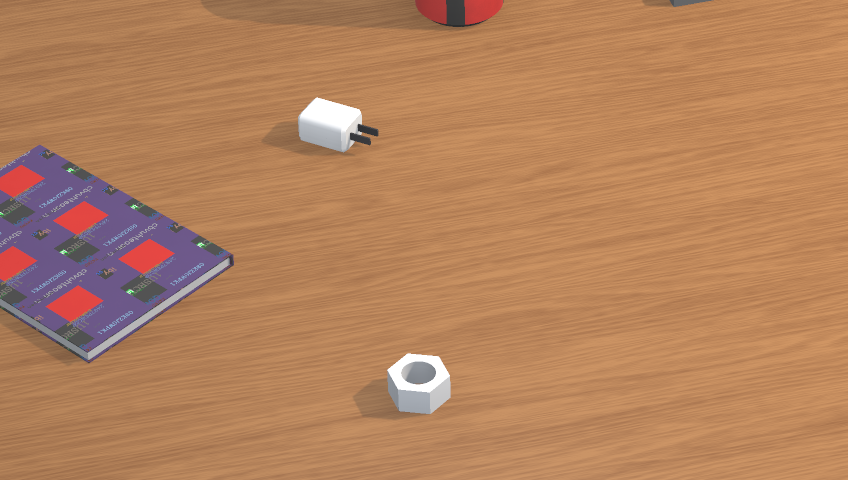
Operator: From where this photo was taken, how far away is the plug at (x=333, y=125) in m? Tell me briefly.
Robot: Around 2.10 m.
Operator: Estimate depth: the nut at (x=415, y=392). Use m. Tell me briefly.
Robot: Somewhere near 1.87 m.
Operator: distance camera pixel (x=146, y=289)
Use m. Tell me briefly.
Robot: About 1.97 m.
